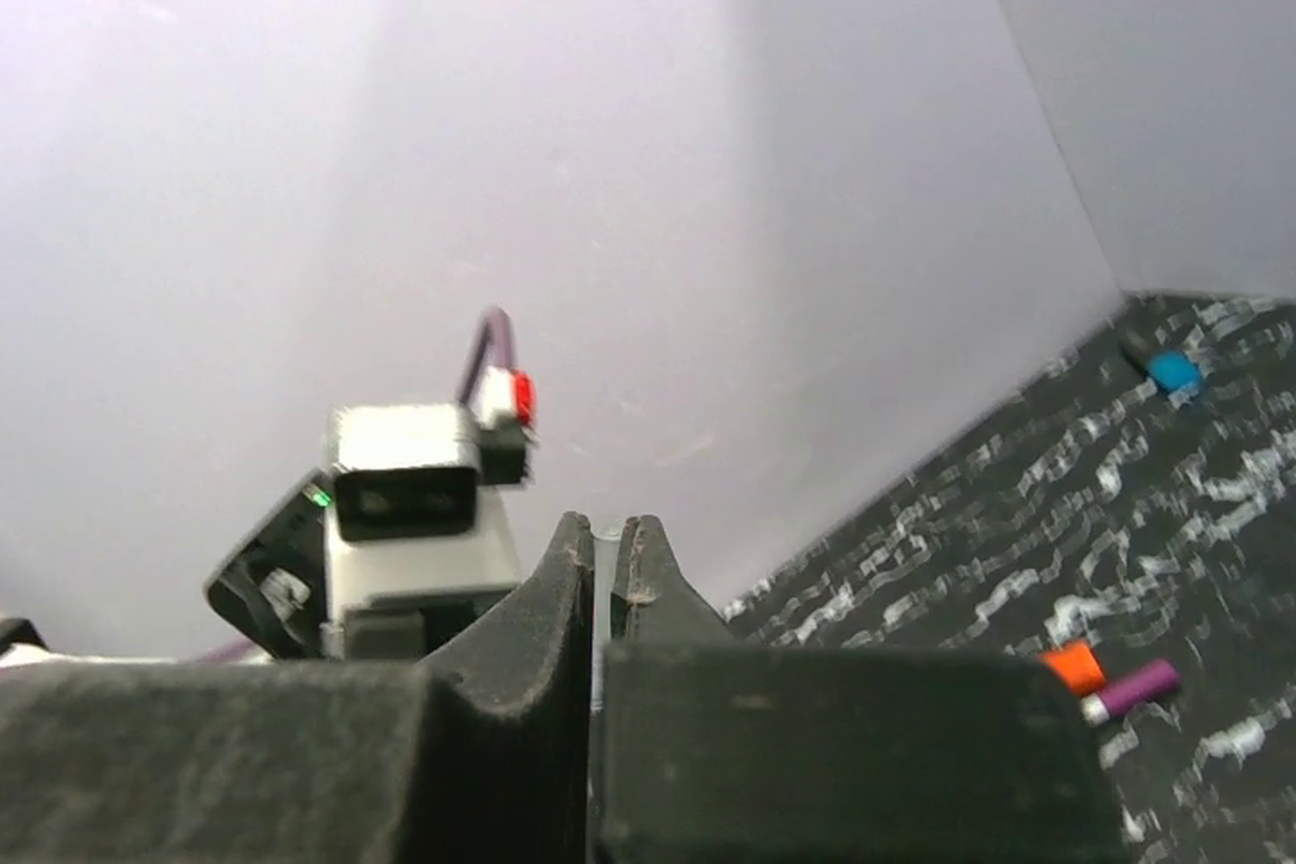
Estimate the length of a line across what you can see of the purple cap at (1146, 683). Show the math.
True span ≈ 4.3 cm
Edges: (1104, 705), (1175, 669)
Span in the image = √((1175 − 1104)² + (705 − 669)²) = 80 px
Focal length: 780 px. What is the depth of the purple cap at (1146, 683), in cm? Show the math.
Distance from the camera = focal length × true span ÷ span in the image = 780 × 4.3 ÷ 80 = 41.9 cm
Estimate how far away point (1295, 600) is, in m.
0.431
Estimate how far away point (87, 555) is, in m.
0.627
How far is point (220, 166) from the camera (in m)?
0.590
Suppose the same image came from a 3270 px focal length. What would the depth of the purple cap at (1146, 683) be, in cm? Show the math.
Distance from the camera = focal length × true span ÷ span in the image = 3270 × 4.3 ÷ 80 = 175.8 cm
